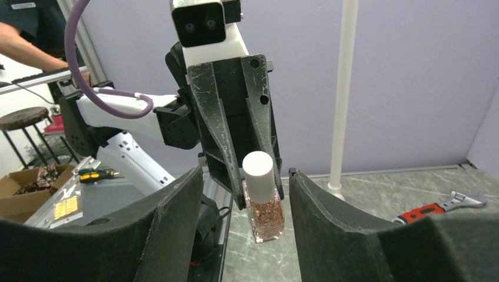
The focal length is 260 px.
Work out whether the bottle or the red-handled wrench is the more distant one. red-handled wrench
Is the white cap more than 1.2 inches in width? nope
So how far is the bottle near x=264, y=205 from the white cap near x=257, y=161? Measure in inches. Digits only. 1.2
